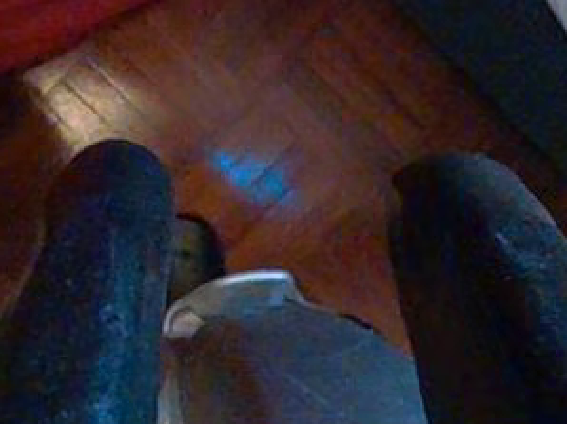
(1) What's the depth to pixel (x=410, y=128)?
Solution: 639 millimetres
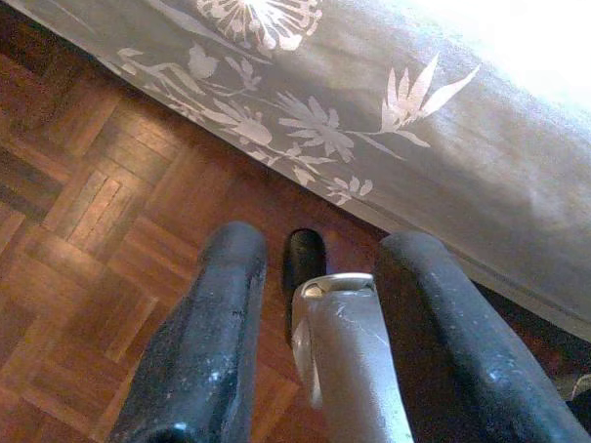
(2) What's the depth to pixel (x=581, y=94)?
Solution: 235 millimetres
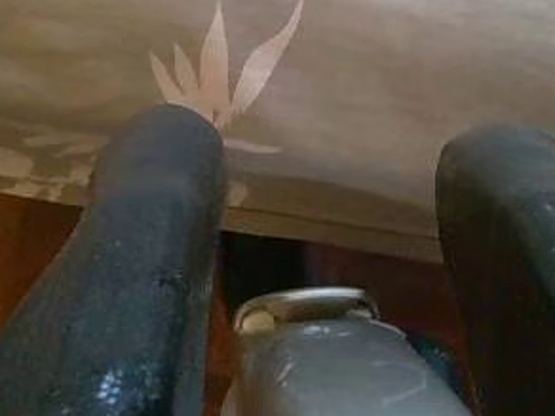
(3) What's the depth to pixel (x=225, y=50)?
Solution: 251 millimetres
